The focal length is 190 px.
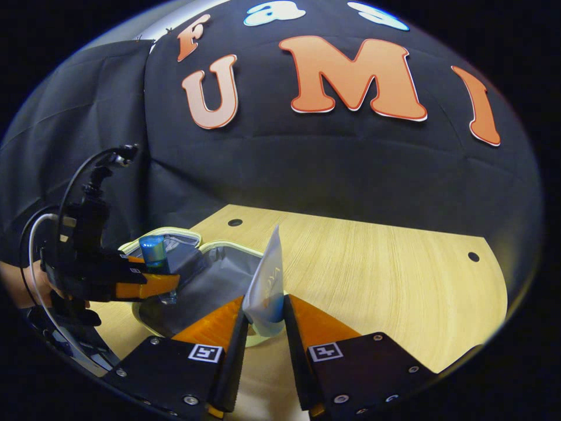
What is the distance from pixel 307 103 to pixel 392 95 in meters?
0.24

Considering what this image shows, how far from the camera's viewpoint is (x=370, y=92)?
1.129 ft

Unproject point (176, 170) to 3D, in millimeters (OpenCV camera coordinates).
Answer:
(-515, -234, 828)

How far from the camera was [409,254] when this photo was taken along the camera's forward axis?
0.42 m

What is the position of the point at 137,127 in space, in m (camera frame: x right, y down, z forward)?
(-0.691, -0.484, 0.646)

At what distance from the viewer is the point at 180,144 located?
28.07 inches

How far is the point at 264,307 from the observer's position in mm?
111

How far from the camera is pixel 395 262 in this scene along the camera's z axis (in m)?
0.41

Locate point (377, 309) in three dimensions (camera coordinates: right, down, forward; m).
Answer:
(0.202, 0.221, 0.296)

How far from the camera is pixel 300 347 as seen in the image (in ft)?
0.23

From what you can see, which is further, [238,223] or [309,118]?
[238,223]

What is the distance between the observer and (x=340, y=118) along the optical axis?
0.43 m

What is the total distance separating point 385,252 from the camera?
0.45 metres

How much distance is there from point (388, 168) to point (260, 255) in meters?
0.42

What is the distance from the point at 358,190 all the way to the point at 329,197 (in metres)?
0.10

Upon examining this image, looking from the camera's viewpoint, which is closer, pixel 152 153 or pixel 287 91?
pixel 287 91

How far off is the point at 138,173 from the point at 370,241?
105.0 centimetres

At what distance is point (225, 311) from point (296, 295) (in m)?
0.29

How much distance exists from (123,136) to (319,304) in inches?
41.42

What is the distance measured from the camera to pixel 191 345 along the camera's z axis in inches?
2.31

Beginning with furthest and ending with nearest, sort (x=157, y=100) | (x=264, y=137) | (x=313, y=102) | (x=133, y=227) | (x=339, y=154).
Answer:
1. (x=133, y=227)
2. (x=157, y=100)
3. (x=264, y=137)
4. (x=339, y=154)
5. (x=313, y=102)

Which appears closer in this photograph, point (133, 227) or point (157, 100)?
point (157, 100)

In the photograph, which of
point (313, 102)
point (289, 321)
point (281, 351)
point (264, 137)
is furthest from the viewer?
point (264, 137)
